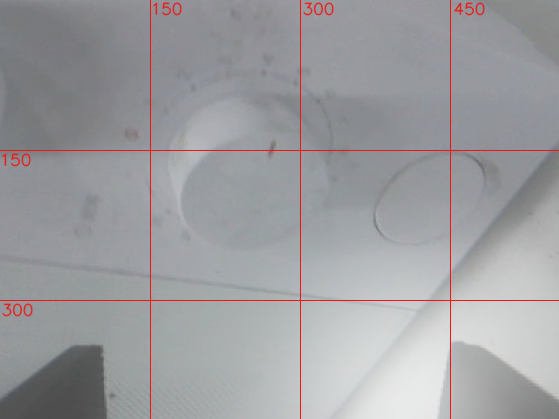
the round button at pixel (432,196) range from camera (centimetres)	17.7
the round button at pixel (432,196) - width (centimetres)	3.5
